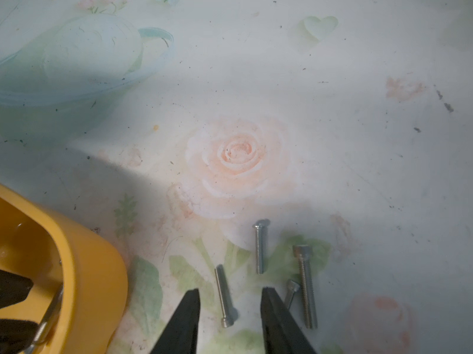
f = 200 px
### Does the TCP fall short of the silver-grey metal screw at pixel (301,250) after 0.02 metres along its heading? True or false?
True.

### Operator check: the silver-grey metal screw at pixel (301,250) left or right of TCP?
Right.

